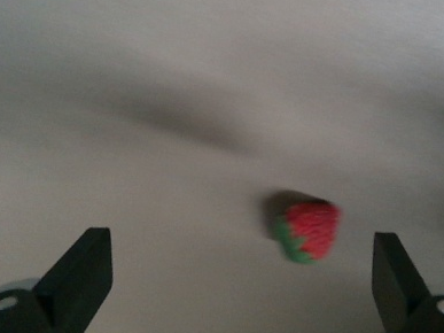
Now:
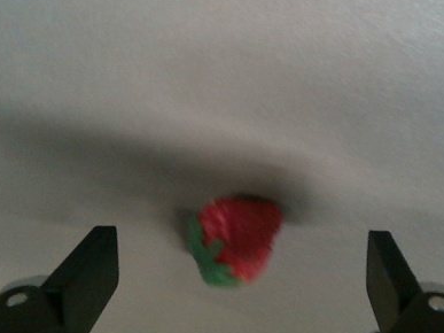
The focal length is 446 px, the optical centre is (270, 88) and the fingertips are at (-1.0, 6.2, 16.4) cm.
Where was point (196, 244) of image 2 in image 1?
[282, 233]
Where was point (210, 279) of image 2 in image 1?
[291, 256]
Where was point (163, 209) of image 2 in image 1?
[255, 204]
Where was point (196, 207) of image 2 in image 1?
[279, 204]
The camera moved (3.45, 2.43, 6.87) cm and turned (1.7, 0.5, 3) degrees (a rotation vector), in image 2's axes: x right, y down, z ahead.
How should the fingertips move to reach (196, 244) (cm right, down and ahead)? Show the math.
Same point in image 1: (282, 233)
Lens distortion: small
Corrected for the turn = (282, 233) rotated by (-1.7, -0.5, -3) degrees = (286, 247)
Disparity in x = 286 - 196 = 90 px
Pixels from centre = 286 - 270 = 16 px
Depth = (focal length * move right - pixels from centre * move ahead) / disparity = (446 * 3.45 - 16 * 6.87) / 90 = (1538.7 - 109.92) / 90 = 1428.78 / 90 = 15.9 cm
Right of the camera = (x - centre x) * depth / focal length = (196 - 270) * 15.9 / 446 = -2.6 cm
Down from the camera = (y - centre y) * depth / focal length = (244 - 88) * 15.9 / 446 = 5.6 cm
Offset = (right, down, depth) - fingertips = (-2.6, 5.6, 15.9) - (-1.0, 6.2, 16.4) = (-1.6, -0.6, -0.5) cm
Between the fingers? yes
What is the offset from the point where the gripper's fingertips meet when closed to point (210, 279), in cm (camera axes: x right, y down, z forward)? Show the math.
Same point in image 1: (291, 256)
Lens distortion: small
Corrected for the turn = (291, 256) rotated by (-1.7, -0.5, -3) degrees = (297, 270)
Disparity in x = 297 - 210 = 87 px
Pixels from centre = 297 - 270 = 27 px
Depth = (focal length * move right - pixels from centre * move ahead) / disparity = (446 * 3.45 - 27 * 6.87) / 87 = (1538.7 - 185.49) / 87 = 1353.21 / 87 = 15.6 cm
Right of the camera = (x - centre x) * depth / focal length = (210 - 270) * 15.6 / 446 = -2.1 cm
Down from the camera = (y - centre y) * depth / focal length = (279 - 88) * 15.6 / 446 = 6.7 cm
Offset = (right, down, depth) - fingertips = (-2.1, 6.7, 15.6) - (-1.0, 6.2, 16.4) = (-1.1, 0.5, -0.8) cm
Between the fingers? yes
